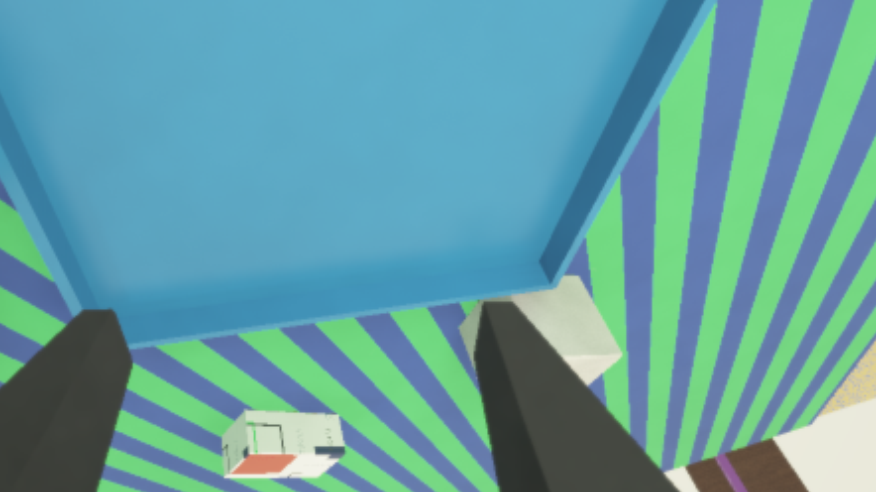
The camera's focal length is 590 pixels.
Q: If you want to line up with the box near (282, 445), is it a left or a right move?
A: Left, no doubt.
Q: how far the tray near (302, 14) from gripper fingers
A: My estimate: 0.096 m.
Q: Determine the left-right offset of point (764, 80) from the fingertips.
A: Probably 0.175 m right.
Q: In this image, how far are the gripper's fingertips from point (310, 338)?
A: 0.199 m.
Q: Forward distance along the gripper's axis, fingertips to the box near (282, 445)?
A: 0.120 m more.
